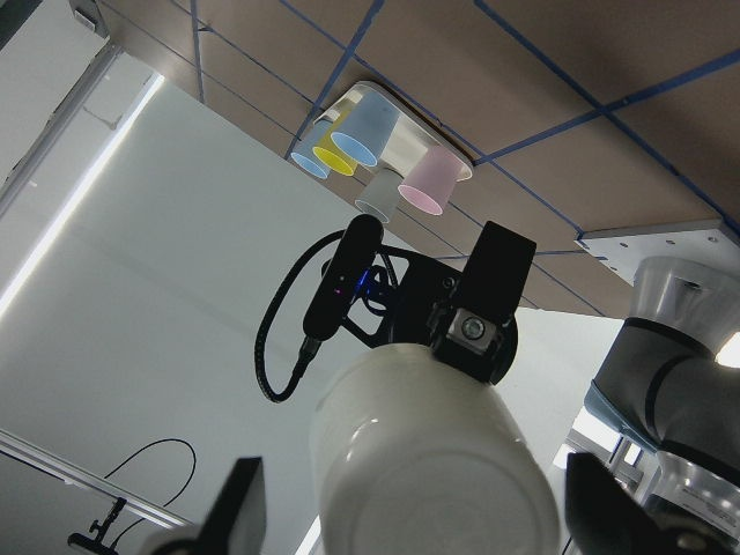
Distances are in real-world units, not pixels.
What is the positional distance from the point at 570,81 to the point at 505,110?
0.371 feet

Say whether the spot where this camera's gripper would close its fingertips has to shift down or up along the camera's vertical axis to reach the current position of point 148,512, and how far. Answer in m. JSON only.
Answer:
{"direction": "down", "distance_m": 0.529}

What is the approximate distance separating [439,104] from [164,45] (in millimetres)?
672

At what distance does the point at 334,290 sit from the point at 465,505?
19.9cm

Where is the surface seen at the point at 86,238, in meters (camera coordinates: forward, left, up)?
(2.345, 1.250, 0.170)

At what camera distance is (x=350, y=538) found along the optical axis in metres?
0.146

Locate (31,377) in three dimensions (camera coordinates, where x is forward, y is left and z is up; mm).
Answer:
(2305, 1466, -430)

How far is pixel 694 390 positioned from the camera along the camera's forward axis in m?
0.588

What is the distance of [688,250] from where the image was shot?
0.658 metres

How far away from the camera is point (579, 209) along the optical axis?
748 millimetres

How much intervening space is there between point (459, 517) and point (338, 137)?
0.680 m

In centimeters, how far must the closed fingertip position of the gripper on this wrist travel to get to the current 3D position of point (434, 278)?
16.1

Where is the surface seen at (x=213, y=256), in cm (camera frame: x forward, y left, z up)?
(246.7, 73.0, 9.9)

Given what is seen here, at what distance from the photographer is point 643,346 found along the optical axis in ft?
2.218

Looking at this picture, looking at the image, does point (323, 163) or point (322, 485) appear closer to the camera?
point (322, 485)

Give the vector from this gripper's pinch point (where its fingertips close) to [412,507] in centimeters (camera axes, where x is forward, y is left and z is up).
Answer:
(-1.3, 0.1, -0.5)

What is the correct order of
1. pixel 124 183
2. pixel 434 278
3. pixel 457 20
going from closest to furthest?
pixel 434 278 < pixel 457 20 < pixel 124 183

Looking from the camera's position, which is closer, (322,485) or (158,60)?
(322,485)

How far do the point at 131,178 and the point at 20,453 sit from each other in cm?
143.4

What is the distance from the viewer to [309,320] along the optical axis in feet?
1.078

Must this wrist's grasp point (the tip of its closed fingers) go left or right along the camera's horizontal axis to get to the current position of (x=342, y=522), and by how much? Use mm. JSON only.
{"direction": "left", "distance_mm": 20}

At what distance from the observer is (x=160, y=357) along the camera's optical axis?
242.0 centimetres

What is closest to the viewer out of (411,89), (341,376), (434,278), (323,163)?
(341,376)

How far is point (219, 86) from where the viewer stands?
1122mm

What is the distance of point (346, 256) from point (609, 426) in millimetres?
523

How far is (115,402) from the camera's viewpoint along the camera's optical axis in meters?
2.381

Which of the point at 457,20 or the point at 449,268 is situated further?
the point at 457,20
